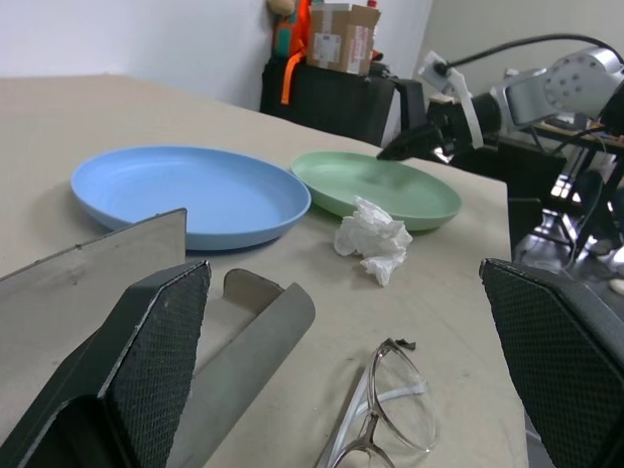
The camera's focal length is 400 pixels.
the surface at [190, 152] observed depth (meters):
0.434
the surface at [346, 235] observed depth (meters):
0.322
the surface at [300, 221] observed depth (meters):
0.356
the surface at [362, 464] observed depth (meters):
0.154
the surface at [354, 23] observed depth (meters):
1.064
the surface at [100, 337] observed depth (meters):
0.064
